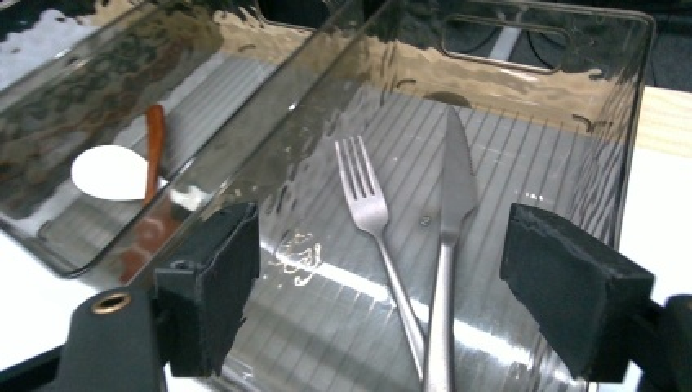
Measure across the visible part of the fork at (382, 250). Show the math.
Actual size ~ 15.6 cm
Edge pixels: (345, 139), (422, 370)
Size in the image = sqrt((422 - 345)**2 + (370 - 139)**2) = 243 px
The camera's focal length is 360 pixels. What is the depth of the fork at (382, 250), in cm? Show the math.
Depth = focal length * actual size / size in the image = 360 * 15.6 / 243 = 23.1 cm
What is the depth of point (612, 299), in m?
0.063
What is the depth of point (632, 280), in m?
0.062
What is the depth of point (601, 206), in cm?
14.9
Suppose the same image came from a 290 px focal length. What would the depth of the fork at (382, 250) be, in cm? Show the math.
Depth = focal length * actual size / size in the image = 290 * 15.6 / 243 = 18.6 cm
